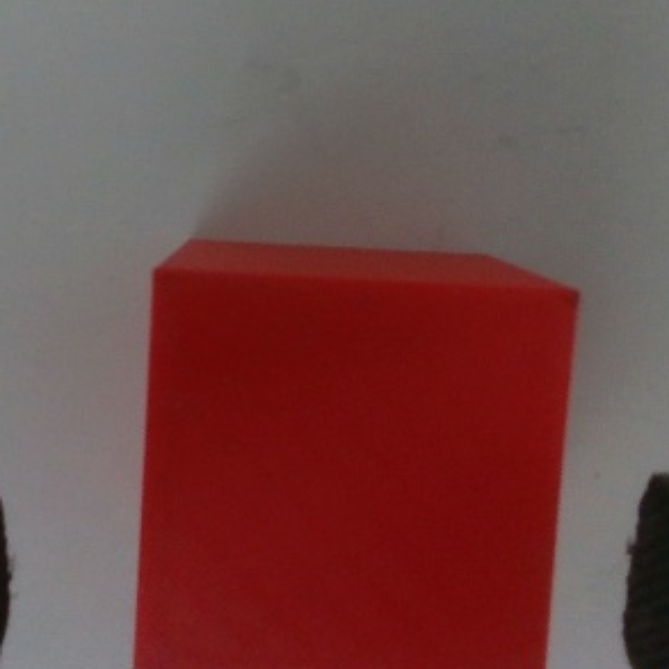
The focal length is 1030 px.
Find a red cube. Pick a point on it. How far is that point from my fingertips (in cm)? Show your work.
Where the fingertips would meet: at (320, 542), depth ≈ 11.9 cm
Red cube: at (361, 368), depth ≈ 12.6 cm
Forward = object depth − fingertip depth = 12.6 − 11.9 = 0.7 cm
Right of the fingertips ≈ 0.5 cm
Down from the fingertips ≈ -1.9 cm
Total distance = √(forward² + right² + down²) = √(0.7² + 0.5² + (-1.9)²) = 2.1 cm
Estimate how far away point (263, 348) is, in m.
0.126
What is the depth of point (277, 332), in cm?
12.5
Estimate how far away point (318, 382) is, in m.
0.126
